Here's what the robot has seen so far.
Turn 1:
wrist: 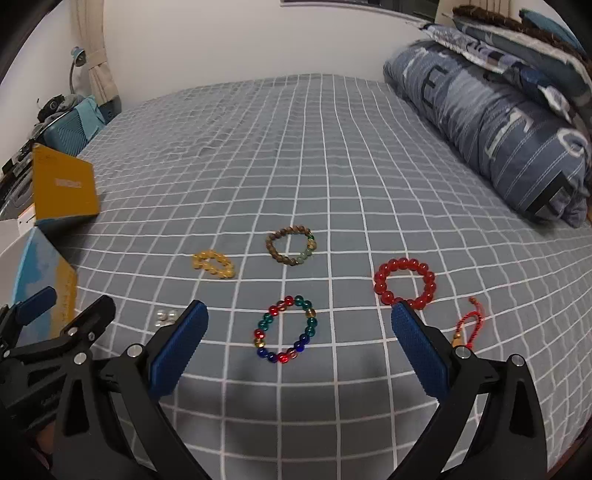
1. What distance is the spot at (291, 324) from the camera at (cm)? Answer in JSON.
{"answer_cm": 20.8}
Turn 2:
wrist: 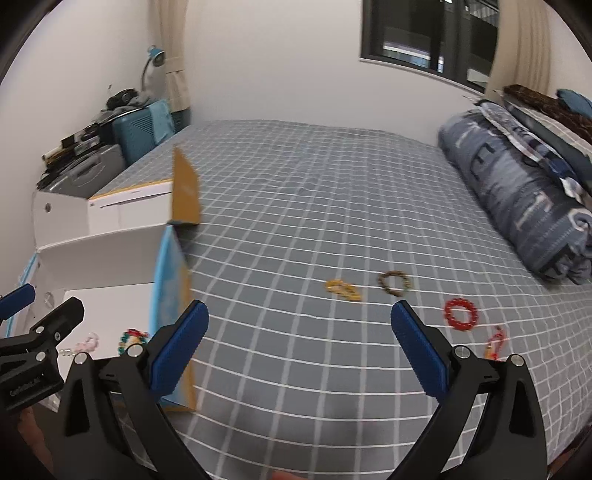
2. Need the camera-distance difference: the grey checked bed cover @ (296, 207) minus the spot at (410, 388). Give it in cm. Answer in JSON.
{"answer_cm": 33.8}
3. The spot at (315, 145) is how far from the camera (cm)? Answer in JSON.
{"answer_cm": 90.7}
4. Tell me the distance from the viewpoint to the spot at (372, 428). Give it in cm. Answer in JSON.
{"answer_cm": 19.3}
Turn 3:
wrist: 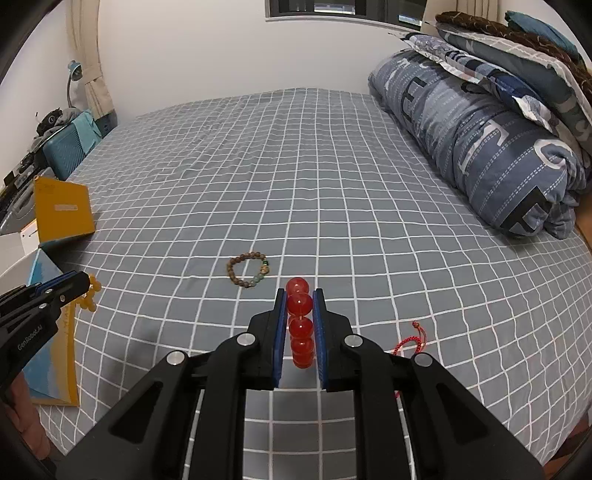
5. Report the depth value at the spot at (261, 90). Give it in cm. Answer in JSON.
{"answer_cm": 87.7}
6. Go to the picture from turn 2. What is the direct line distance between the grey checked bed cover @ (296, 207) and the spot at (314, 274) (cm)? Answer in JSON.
{"answer_cm": 22.8}
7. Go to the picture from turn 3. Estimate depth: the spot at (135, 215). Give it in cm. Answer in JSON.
{"answer_cm": 41.0}
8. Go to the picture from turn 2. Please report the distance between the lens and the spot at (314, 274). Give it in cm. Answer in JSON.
{"answer_cm": 39.1}
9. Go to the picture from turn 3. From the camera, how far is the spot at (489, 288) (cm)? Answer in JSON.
{"answer_cm": 25.2}
